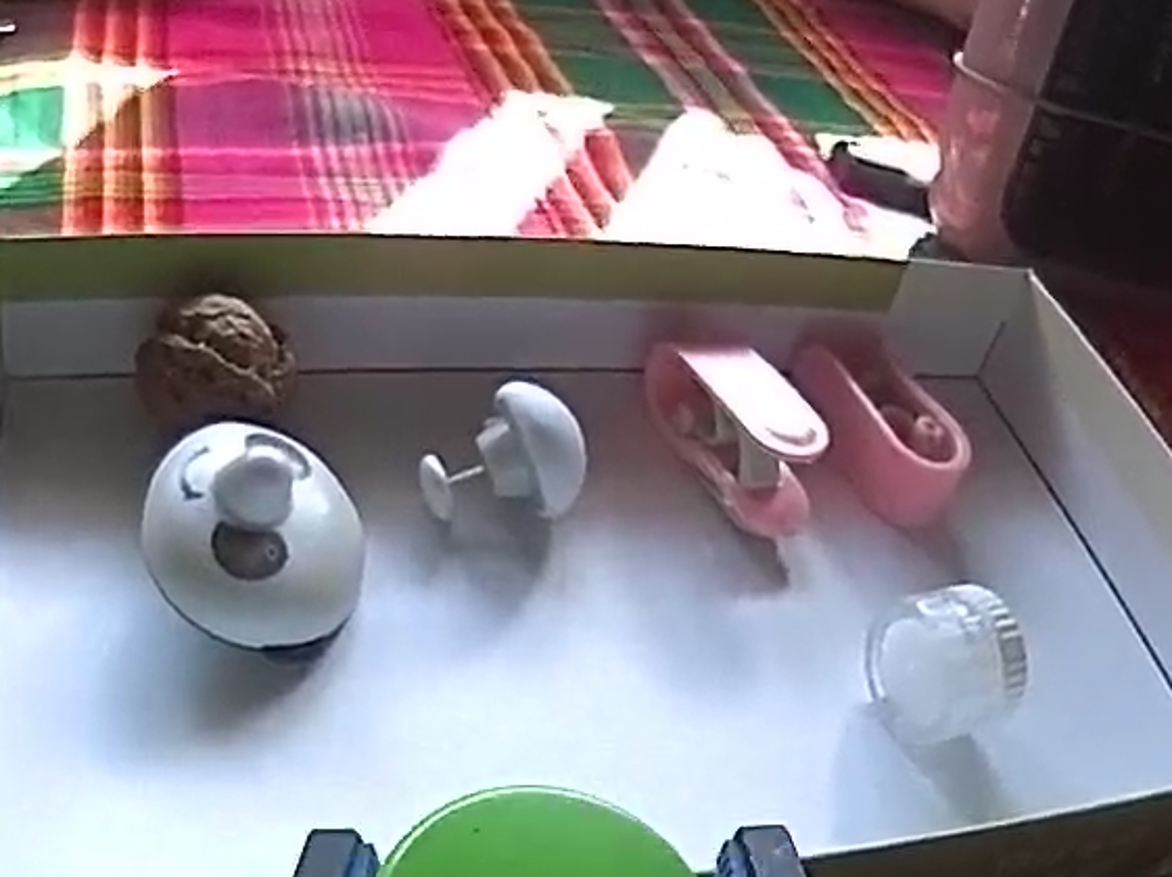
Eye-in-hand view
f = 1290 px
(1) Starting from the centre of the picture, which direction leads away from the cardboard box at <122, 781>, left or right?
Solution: right
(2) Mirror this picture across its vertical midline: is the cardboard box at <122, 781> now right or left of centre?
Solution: right
